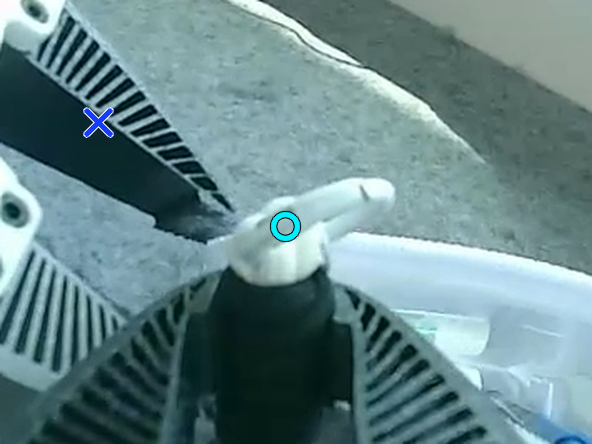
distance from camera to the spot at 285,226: 11.2 cm
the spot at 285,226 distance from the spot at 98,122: 5.8 cm
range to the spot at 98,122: 15.1 cm
